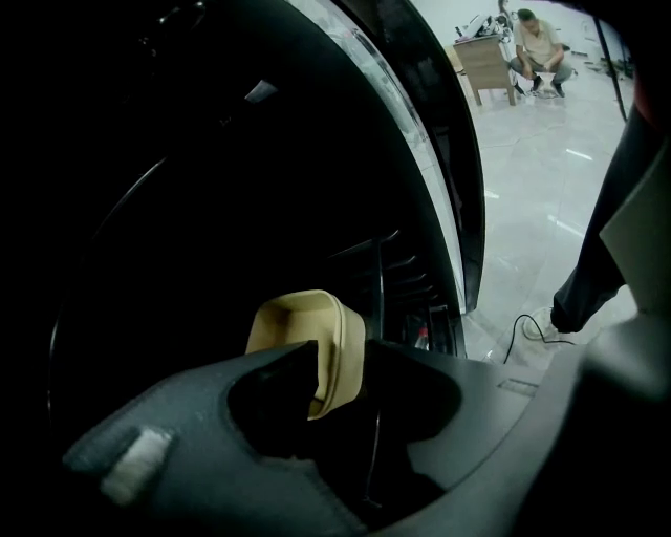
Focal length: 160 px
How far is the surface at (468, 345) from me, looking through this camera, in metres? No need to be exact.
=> 0.50 m.
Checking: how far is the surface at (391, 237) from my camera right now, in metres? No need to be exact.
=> 0.20 m.
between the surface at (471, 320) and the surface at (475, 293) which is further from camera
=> The surface at (471, 320).
